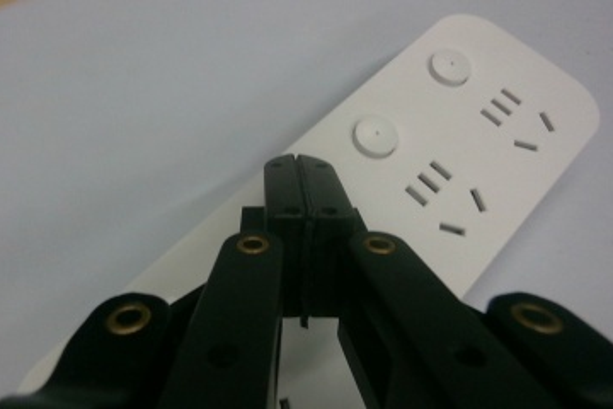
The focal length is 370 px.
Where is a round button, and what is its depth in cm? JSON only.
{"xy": [450, 67], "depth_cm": 13.1}
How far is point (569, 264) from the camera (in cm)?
14.2
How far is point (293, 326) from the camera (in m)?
0.090
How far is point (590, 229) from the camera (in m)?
0.148
